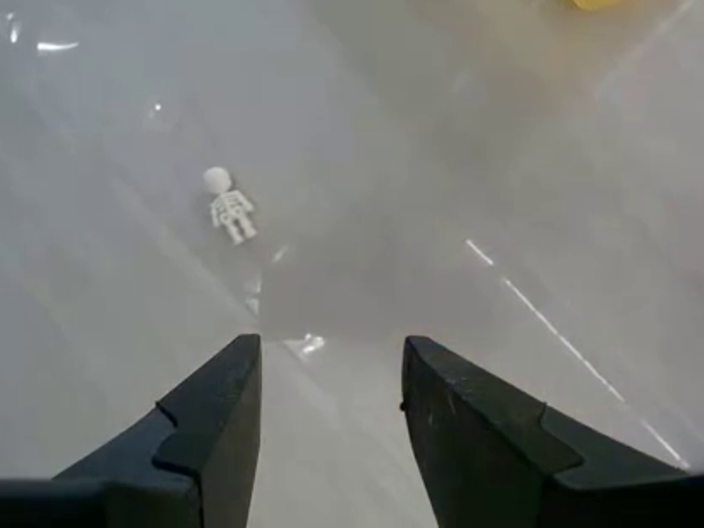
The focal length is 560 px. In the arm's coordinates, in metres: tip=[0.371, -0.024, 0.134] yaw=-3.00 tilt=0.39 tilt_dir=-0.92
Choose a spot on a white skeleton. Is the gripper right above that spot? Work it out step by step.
White skeleton: at (233, 206)
Spot straight below the gripper: (379, 308)
Gap right in the picture ~ -0.061 m
Gap up in the picture ~ 0.044 m
Picture right, in the arm's axes = (cos(yaw), sin(yaw)) = (cos(-3.00), sin(-3.00)) = (-0.990, -0.141)
Picture up, in the arm's axes = (-sin(yaw), cos(yaw)) = (0.141, -0.990)
Move = gap right * picture right + gap up * picture up = -0.061 * (-0.990, -0.141) + 0.044 * (0.141, -0.990) = (0.067, -0.035) m
New position = tip + move = (0.371, -0.024) + (0.067, -0.035) = (0.438, -0.059) m
Distance to move = sqrt(0.067**2 + (-0.035)**2) = 0.076 m
Lined up (within 0.02 m)? 0.076 >= 0.02, so no
